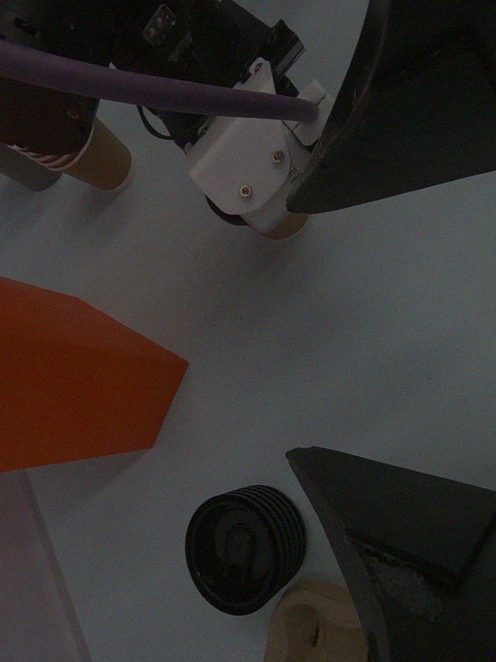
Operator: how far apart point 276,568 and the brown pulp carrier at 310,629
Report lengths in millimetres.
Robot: 75
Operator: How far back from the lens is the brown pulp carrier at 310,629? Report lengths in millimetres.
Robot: 334
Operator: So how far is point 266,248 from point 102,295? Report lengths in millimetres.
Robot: 235
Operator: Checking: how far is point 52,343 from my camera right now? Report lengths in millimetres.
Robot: 301
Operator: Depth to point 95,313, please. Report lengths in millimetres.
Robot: 491
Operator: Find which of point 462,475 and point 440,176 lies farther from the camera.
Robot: point 462,475
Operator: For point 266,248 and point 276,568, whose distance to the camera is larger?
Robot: point 266,248
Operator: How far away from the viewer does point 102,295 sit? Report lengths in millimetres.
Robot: 532
